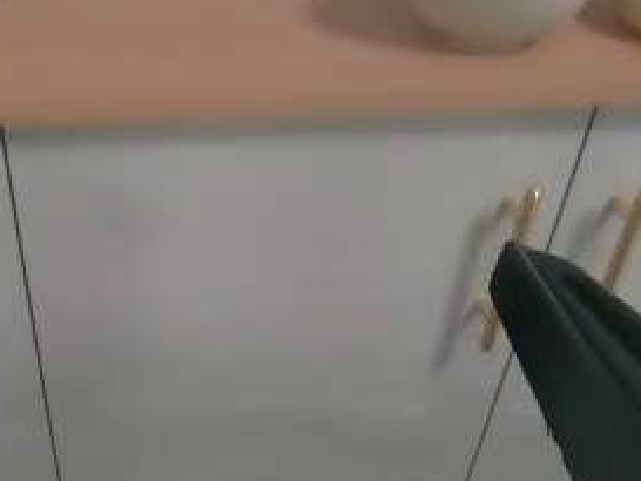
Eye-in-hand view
Comparing how far the double cabinet doors @ (348, 414) and the spot at pixel (351, 158) are from the camera, the farther is the double cabinet doors @ (348, 414).
The distance of the double cabinet doors @ (348, 414) from the spot at pixel (400, 83) is about 29.6 cm.
Between the spot at pixel (139, 186) and the spot at pixel (327, 313), the greater distance from the camera belongs to the spot at pixel (327, 313).
Comparing the spot at pixel (301, 226) with the spot at pixel (186, 404), the object at greater depth is the spot at pixel (186, 404).
The range from the camera to the spot at pixel (205, 285) is 54.5 cm.
In camera coordinates, the spot at pixel (400, 83) has a depth of 48.7 cm.
